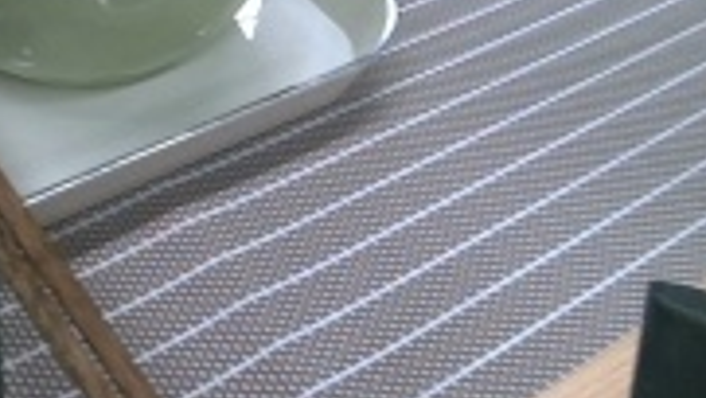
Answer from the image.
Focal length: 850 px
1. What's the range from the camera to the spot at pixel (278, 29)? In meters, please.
Around 0.243 m.
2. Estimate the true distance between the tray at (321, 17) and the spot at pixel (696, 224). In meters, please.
Around 0.113 m.
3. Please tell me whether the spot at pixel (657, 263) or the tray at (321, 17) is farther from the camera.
The tray at (321, 17).
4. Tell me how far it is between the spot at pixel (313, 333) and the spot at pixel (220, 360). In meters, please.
Around 0.021 m.
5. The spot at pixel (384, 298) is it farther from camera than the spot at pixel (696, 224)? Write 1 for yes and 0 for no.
0
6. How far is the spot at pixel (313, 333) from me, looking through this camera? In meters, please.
Around 0.181 m.
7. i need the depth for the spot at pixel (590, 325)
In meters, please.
Around 0.197 m.
